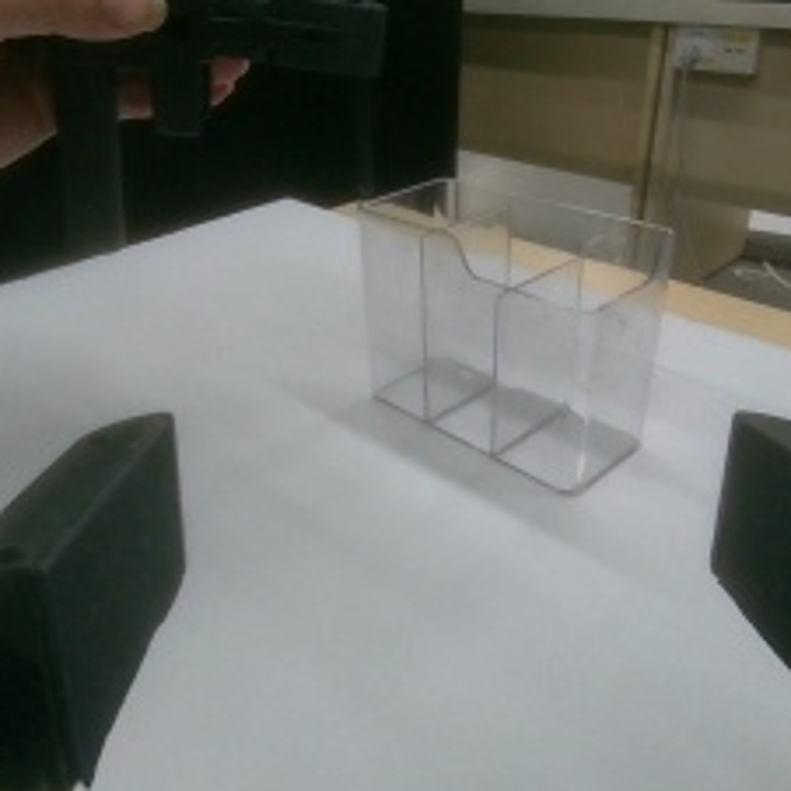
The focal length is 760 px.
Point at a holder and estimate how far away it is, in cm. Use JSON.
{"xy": [516, 337], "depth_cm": 30.2}
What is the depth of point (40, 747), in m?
0.066
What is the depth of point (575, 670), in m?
0.247
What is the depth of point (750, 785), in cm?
21.1
